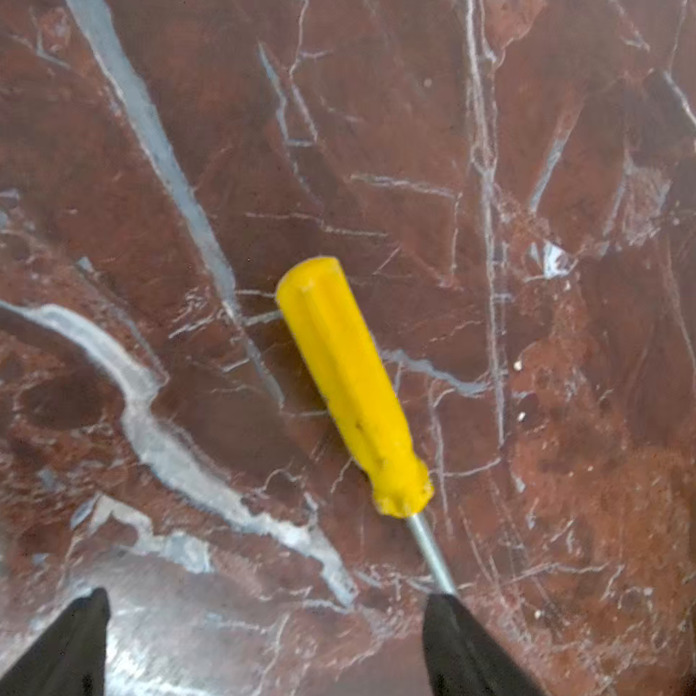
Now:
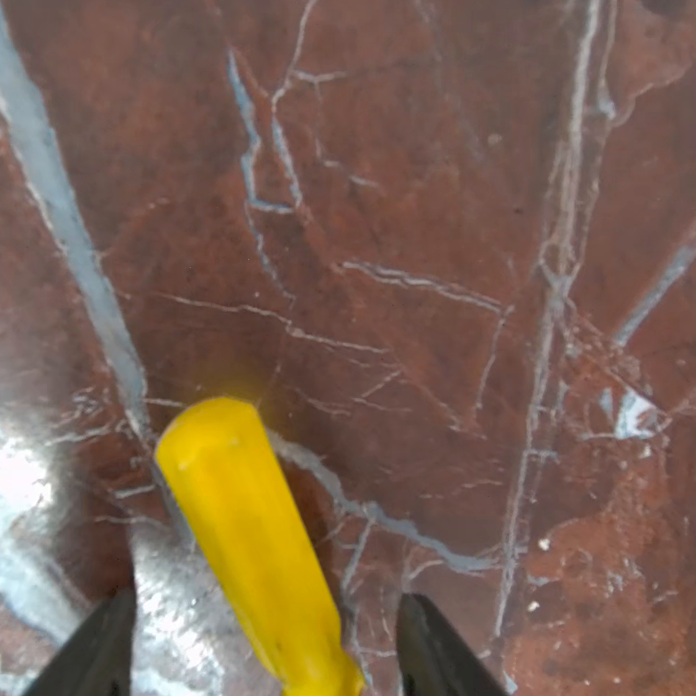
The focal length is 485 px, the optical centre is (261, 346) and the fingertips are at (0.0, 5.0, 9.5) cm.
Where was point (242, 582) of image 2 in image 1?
[348, 377]
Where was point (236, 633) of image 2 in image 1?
[321, 472]
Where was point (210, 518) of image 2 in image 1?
[324, 328]
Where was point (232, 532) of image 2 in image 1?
[339, 339]
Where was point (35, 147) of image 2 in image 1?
[143, 119]
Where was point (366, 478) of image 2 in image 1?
[391, 331]
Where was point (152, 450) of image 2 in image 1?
[243, 330]
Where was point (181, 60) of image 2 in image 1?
[229, 52]
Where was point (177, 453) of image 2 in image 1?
[298, 281]
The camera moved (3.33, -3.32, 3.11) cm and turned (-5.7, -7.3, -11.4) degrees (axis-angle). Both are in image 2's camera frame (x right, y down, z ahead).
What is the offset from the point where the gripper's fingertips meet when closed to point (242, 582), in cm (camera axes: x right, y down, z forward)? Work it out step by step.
Same point in image 1: (348, 377)
Lens distortion: small
With the camera's turn undone = (348, 377) rotated by (5.7, 7.3, 11.4) degrees = (410, 352)
Shift in y = 352 - 582 = -230 px
Pixels from centre = 352 - 346 = 6 px
Depth = (focal length * move down - pixels from centre * move ahead) / shift = (485 * (-3.32) - 6 * 3.11) / (-230) = (-1610.2 - 18.66) / (-230) = -1628.86 / (-230) = 7.1 cm
Right of the camera ~ -0.3 cm
Down from the camera ~ 3.2 cm
From the fingertips = (right, down, depth) - fingertips = (-0.3, 3.2, 7.1) - (0.0, 5.0, 9.5) = (-0.3, -1.8, -2.4) cm
Between the fingers? no
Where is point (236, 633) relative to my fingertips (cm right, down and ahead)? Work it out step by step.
Same point in image 1: (321, 472)
Lens distortion: small
With the camera's turn undone = (321, 472) rotated by (5.7, 7.3, 11.4) degrees = (361, 439)
Shift in y = 439 - 633 = -194 px
Pixels from centre = 439 - 346 = 93 px
Depth = (focal length * move down - pixels from centre * move ahead) / shift = (485 * (-3.32) - 93 * 3.11) / (-194) = (-1610.2 - 289.23) / (-194) = -1899.43 / (-194) = 9.8 cm
Right of the camera ~ -0.5 cm
Down from the camera ~ 5.4 cm
From the fingertips = (right, down, depth) - fingertips = (-0.5, 5.4, 9.8) - (0.0, 5.0, 9.5) = (-0.5, 0.4, 0.3) cm
Between the fingers? yes
